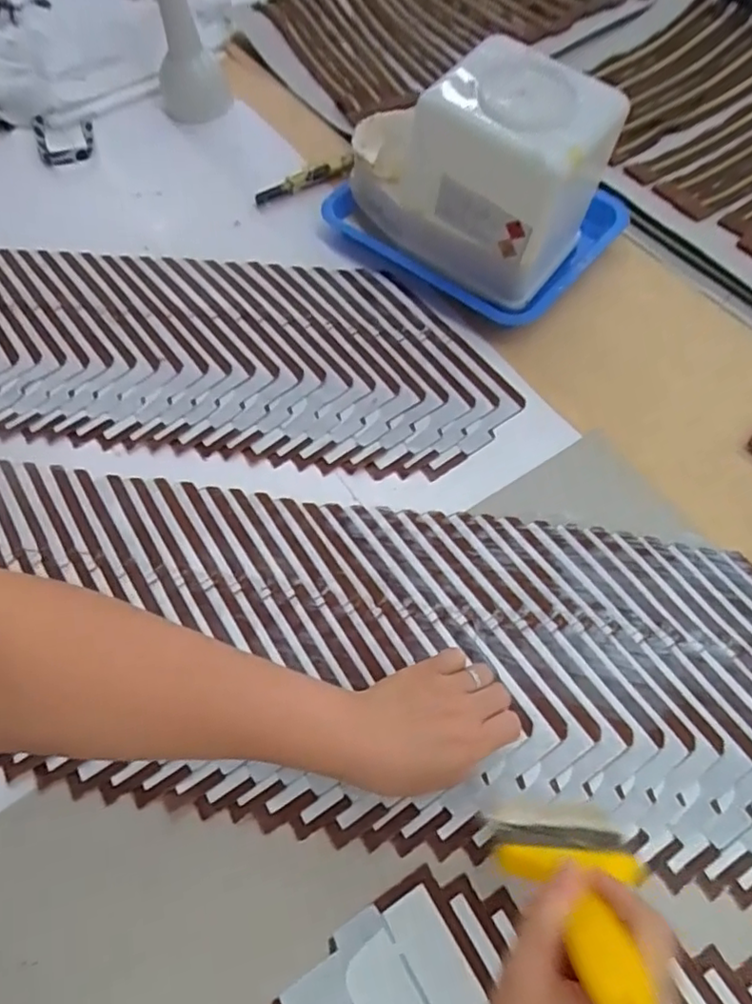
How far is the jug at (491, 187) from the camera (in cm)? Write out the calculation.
Opposite edges: (354, 129), (577, 240)
Real size ≈ 23.9 cm
Size in the image = sqrt((577 - 354)^2 + (240 - 129)^2) = 249 px
Focal length ≈ 610 px
Distance from the camera = focal length * real size / size in the image = 610 * 23.9 / 249 = 58.6 cm
